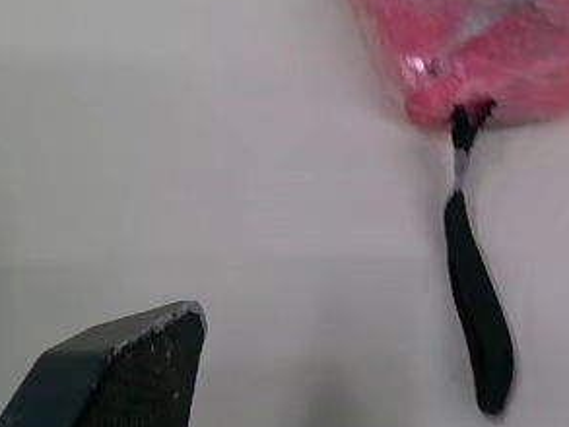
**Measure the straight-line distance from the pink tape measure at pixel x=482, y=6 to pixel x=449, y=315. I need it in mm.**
About 71 millimetres.

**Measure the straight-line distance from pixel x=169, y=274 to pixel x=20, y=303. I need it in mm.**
About 25 millimetres.

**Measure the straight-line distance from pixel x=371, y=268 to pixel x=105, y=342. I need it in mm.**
About 72 millimetres.

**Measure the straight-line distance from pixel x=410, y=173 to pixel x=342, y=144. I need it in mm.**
About 15 millimetres.

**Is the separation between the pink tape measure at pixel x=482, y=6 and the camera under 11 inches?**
Yes.

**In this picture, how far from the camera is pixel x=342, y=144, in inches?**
About 6.3 inches.

